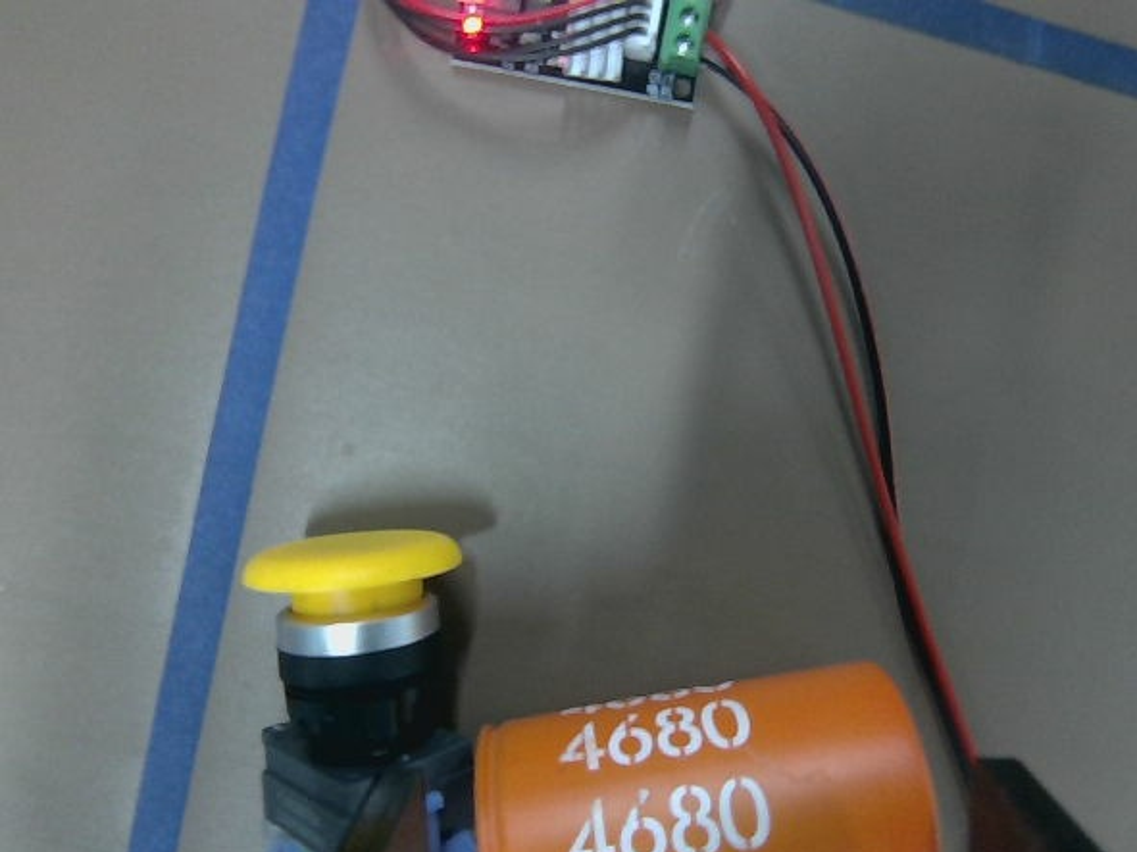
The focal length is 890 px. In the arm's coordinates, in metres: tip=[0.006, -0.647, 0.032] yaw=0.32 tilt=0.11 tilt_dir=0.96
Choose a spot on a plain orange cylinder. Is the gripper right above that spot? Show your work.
Plain orange cylinder: pixel (772, 799)
Going straight down, the gripper lands at: (690, 784)
Error right in the image ≈ 0.014 m
Error up in the image ≈ 0.000 m
Image right, in the arm's axes = (cos(yaw), sin(yaw)) = (cos(0.32), sin(0.32)) = (0.949, 0.315)
Image up, in the arm's axes = (-sin(yaw), cos(yaw)) = (-0.315, 0.949)
Move = error right × image right + error up × image up = 0.014 × (0.949, 0.315) + 0.000 × (-0.315, 0.949) = (0.013, 0.004) m
New position = tip + move = (0.006, -0.647) + (0.013, 0.004) = (0.019, -0.643) m
Distance to move = √(0.013² + 0.004²) = 0.014 m
Lined up (within 0.02 m)? 0.014 < 0.02, so yes
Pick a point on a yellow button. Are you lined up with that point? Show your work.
Yellow button: pixel (353, 576)
Going straight down, the gripper lands at: (690, 784)
Error right in the image ≈ -0.057 m
Error up in the image ≈ 0.040 m
Image right, in the arm's axes = (cos(yaw), sin(yaw)) = (cos(0.32), sin(0.32)) = (0.949, 0.315)
Image up, in the arm's axes = (-sin(yaw), cos(yaw)) = (-0.315, 0.949)
Move = error right × image right + error up × image up = -0.057 × (0.949, 0.315) + 0.040 × (-0.315, 0.949) = (-0.067, 0.020) m
New position = tip + move = (0.006, -0.647) + (-0.067, 0.020) = (-0.061, -0.627) m
Distance to move = √((-0.067)² + 0.020²) = 0.070 m
Lined up (within 0.02 m)? 0.070 ≥ 0.02, so no
